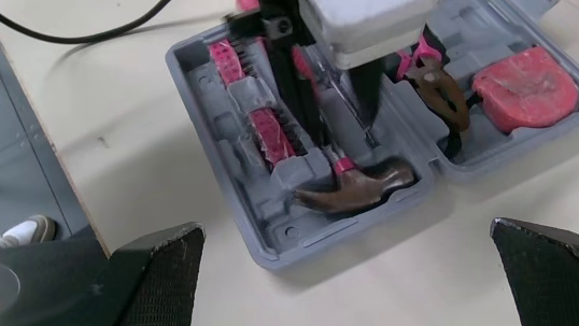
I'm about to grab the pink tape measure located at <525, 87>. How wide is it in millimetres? 59 mm
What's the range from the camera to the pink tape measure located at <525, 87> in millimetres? 272 mm
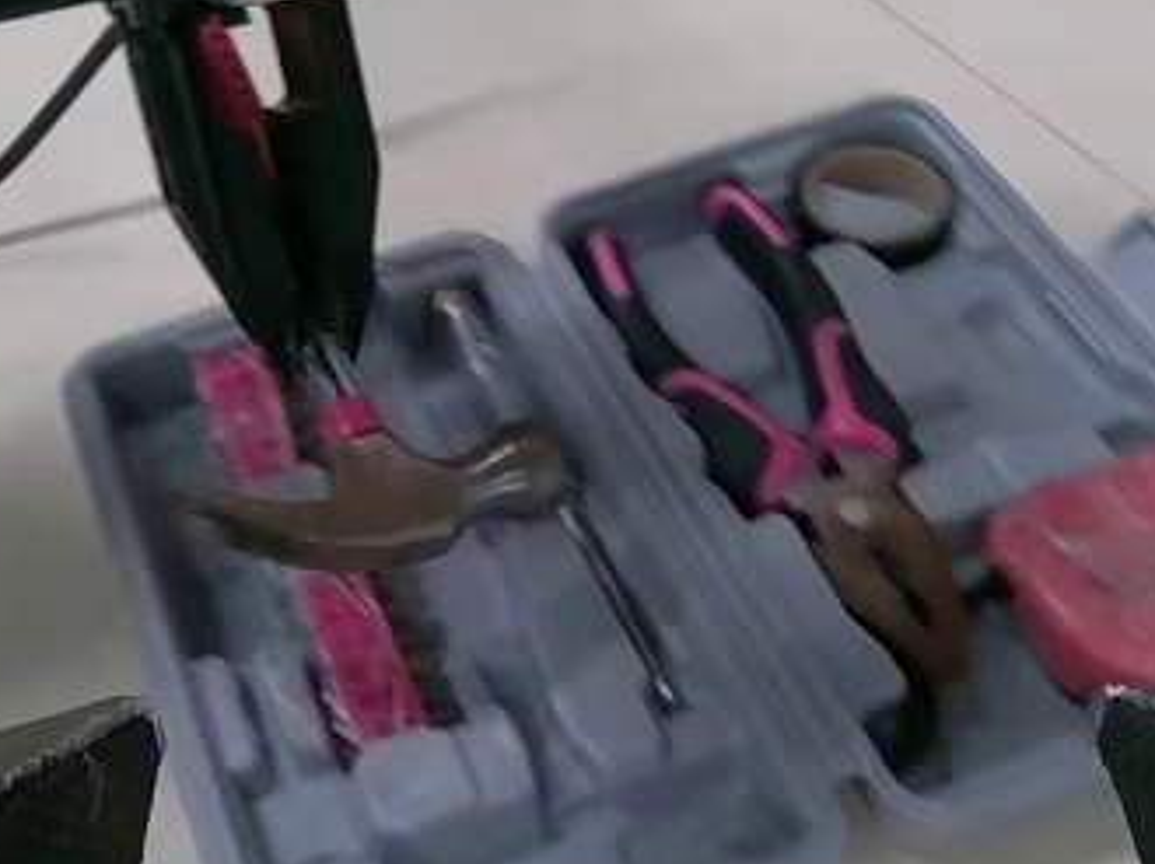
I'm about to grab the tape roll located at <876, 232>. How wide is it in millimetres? 41 mm
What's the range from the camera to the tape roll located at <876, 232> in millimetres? 364 mm
